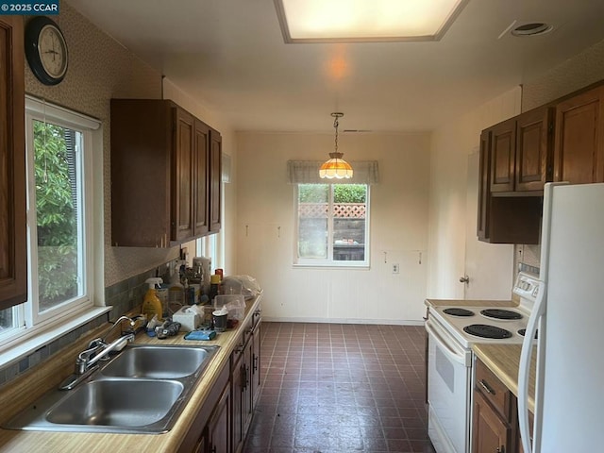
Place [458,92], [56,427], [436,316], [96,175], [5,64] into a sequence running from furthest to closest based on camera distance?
[458,92]
[436,316]
[96,175]
[56,427]
[5,64]

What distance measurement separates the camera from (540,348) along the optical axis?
4.06ft

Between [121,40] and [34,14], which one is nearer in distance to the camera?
[34,14]

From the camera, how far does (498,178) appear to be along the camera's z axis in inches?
106

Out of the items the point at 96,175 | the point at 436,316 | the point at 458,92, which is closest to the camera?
the point at 96,175

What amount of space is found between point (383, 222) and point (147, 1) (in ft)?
13.4

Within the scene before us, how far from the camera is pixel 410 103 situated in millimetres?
3775

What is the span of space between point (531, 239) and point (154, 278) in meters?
2.39

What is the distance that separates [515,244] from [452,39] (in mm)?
1574

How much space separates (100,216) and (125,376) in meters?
0.81

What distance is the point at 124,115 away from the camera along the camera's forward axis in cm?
228

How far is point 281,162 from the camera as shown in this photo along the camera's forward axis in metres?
5.45

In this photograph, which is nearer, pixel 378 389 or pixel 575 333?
pixel 575 333

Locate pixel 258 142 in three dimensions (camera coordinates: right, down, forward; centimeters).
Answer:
(-56, -107, 545)

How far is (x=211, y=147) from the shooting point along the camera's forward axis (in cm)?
304

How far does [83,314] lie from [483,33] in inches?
95.0

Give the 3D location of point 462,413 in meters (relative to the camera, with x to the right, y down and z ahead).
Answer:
(0.81, 0.95, 2.17)

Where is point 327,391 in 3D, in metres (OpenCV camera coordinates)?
(0.21, 1.37, 3.56)

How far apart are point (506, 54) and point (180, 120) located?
1.89 metres

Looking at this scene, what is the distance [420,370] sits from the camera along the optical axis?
4016 millimetres

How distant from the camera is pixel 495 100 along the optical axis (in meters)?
3.52

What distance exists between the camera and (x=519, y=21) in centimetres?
200
